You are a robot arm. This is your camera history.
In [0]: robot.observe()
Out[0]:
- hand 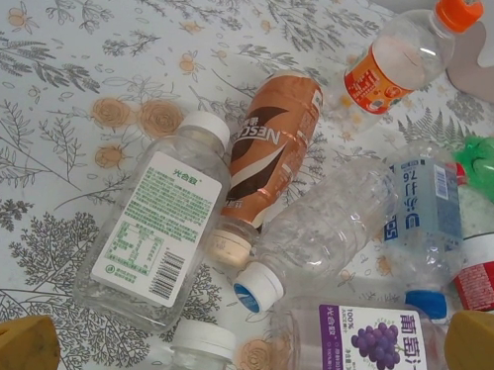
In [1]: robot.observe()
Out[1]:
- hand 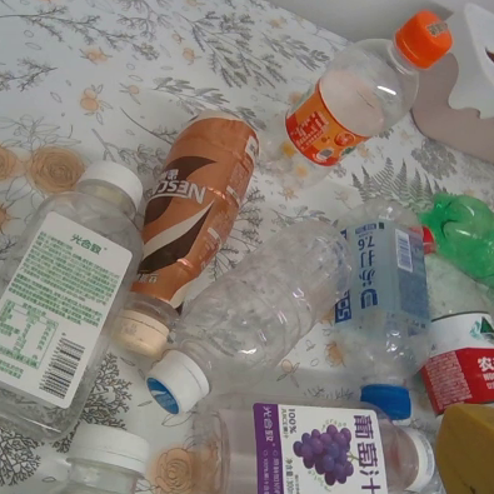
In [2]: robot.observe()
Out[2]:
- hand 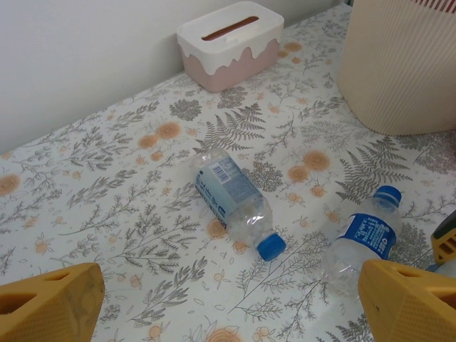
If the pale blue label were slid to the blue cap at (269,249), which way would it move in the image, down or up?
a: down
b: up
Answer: a
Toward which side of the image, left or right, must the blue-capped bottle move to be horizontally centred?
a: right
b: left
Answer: b
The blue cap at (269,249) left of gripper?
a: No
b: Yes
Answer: a
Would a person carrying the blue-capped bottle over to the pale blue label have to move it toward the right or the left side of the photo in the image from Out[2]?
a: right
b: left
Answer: b
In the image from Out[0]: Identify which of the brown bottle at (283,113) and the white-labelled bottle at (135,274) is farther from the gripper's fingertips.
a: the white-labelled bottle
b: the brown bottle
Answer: b
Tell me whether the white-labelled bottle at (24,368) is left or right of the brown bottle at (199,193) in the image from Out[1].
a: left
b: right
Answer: a
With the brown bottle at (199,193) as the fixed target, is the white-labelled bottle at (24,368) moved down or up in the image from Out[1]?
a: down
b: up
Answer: b
